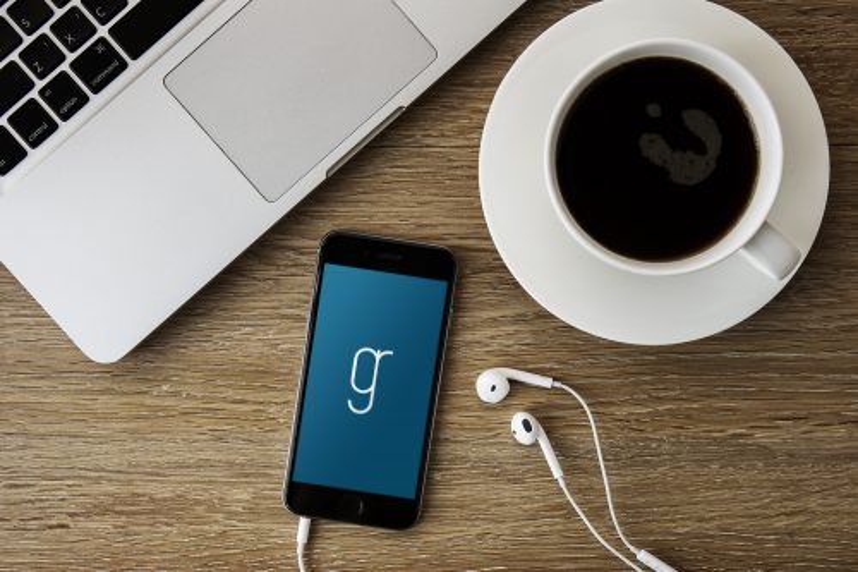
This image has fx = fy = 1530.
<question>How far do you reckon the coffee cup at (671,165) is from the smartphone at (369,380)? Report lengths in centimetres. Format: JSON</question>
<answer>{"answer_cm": 18.1}</answer>
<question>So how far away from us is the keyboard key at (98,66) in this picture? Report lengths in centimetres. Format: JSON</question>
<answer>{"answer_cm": 70.7}</answer>
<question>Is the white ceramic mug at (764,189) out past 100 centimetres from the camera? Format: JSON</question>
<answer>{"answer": false}</answer>
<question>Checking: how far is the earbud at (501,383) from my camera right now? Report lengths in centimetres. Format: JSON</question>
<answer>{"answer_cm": 73.4}</answer>
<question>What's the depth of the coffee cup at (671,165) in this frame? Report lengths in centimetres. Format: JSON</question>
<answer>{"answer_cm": 68.7}</answer>
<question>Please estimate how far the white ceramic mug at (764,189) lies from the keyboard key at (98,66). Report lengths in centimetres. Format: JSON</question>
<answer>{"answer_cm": 30.7}</answer>
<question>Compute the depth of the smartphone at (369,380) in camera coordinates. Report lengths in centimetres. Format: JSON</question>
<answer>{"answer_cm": 75.0}</answer>
